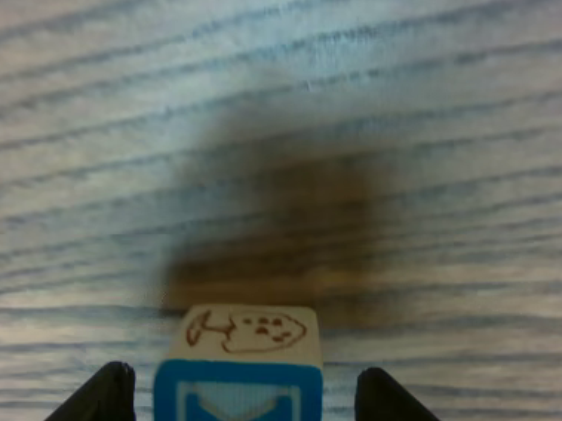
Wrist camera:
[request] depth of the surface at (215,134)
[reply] About 10.9 cm from the camera.
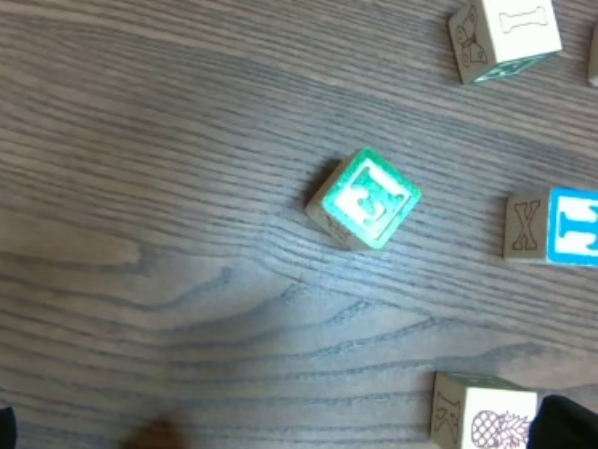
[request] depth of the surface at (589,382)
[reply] About 25.1 cm from the camera.
